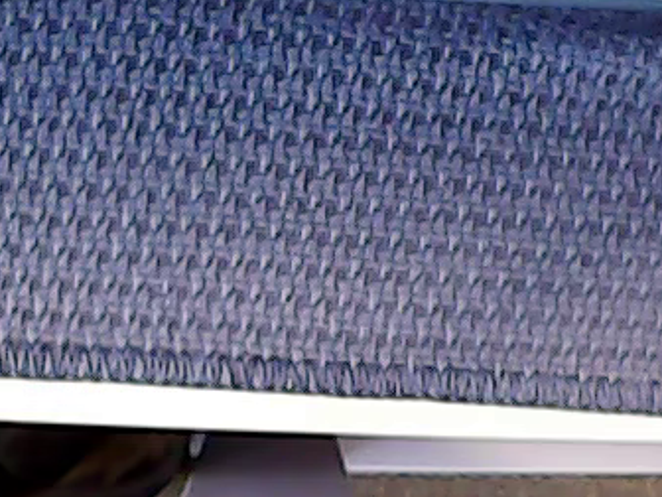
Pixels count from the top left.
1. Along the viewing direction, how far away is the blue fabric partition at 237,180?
32.1 centimeters
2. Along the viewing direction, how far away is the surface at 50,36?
31.8 centimeters
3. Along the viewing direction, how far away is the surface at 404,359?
32.7 centimeters
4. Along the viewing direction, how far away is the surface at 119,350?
32.9 centimeters
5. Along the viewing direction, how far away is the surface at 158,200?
32.1 centimeters
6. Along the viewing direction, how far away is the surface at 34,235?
32.1 centimeters
